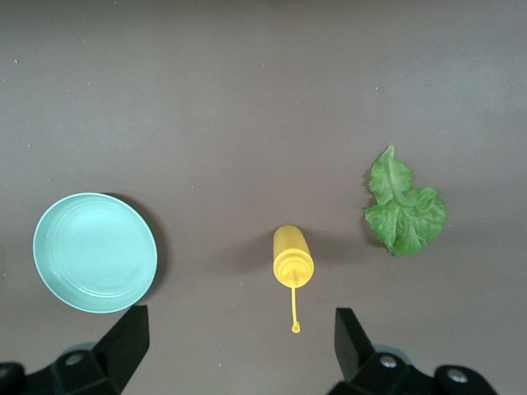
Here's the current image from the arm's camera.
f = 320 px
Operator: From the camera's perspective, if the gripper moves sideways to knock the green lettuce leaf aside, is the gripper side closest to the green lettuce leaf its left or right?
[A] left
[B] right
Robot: [B] right
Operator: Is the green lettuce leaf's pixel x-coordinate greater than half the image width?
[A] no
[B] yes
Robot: [B] yes
